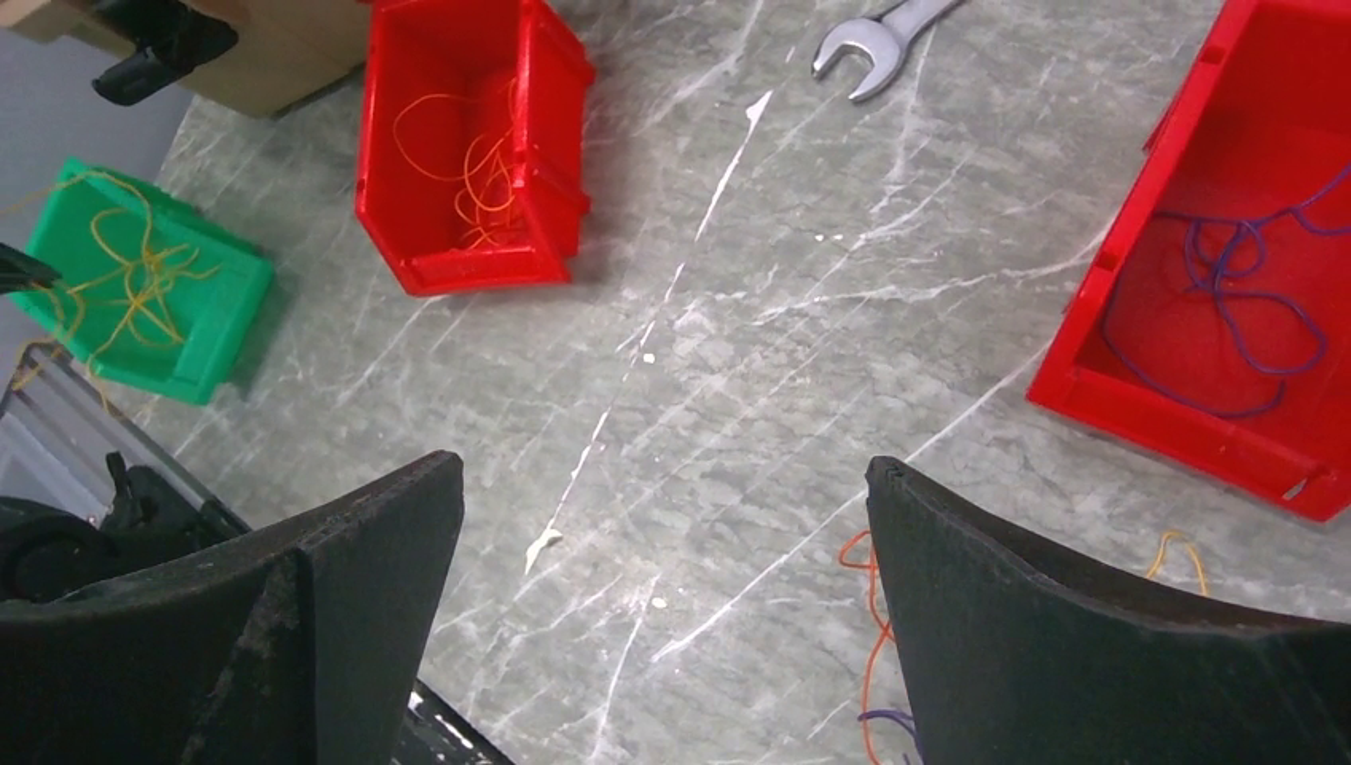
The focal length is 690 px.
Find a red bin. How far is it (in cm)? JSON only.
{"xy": [480, 75], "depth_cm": 48.7}
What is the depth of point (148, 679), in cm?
6.3
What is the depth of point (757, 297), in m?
0.400
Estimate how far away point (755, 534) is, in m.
0.383
